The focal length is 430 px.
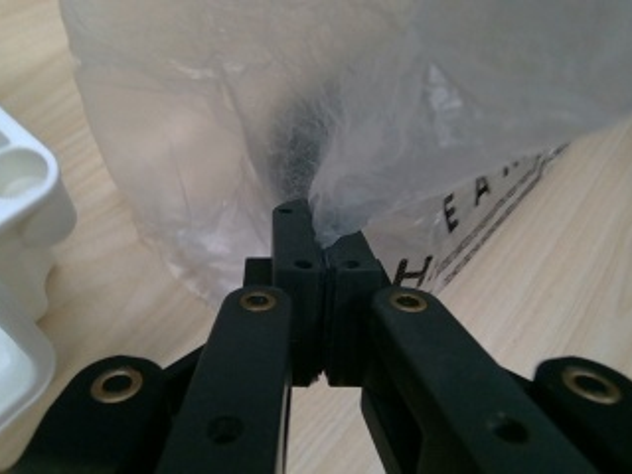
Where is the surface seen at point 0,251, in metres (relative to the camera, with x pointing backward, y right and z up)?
(-0.104, -0.082, -0.004)

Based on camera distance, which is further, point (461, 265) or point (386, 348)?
point (461, 265)

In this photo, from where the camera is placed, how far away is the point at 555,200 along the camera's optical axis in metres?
0.254

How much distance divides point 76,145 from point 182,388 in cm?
17.6

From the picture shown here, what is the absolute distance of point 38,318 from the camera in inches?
6.08

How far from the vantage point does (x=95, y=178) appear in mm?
192

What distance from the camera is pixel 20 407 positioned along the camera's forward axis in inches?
4.97

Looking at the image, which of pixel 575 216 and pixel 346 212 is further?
pixel 575 216

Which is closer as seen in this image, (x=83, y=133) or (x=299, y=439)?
(x=299, y=439)

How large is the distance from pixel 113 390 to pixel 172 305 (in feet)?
0.391

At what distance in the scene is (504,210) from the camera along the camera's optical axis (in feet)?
0.730

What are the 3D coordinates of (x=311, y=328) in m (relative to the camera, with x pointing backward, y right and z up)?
(-0.084, -0.001, -0.018)

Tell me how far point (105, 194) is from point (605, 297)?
0.251 m

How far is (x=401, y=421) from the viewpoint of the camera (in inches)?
2.85

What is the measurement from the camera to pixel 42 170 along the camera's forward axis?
4.14 inches

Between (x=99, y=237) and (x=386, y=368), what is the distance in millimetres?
150

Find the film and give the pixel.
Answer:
(324, 139)

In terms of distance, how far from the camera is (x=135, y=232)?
18.5 centimetres
